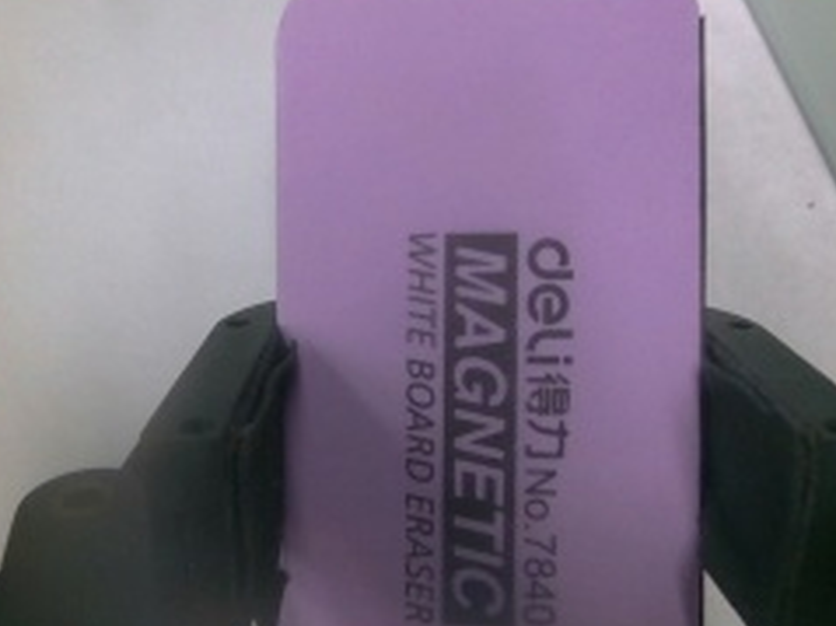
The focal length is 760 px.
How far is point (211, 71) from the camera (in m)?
0.187
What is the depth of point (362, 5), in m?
0.091
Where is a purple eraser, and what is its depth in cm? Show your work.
Location: (491, 78)
Endpoints: (295, 340), (697, 340)
Apparent size = 697 − 295 = 402 px
Actual size ≈ 4.7 cm
Distance from the camera = focal length × actual size ÷ apparent size = 760 × 4.7 ÷ 402 = 8.9 cm
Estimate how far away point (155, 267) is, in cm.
17.1
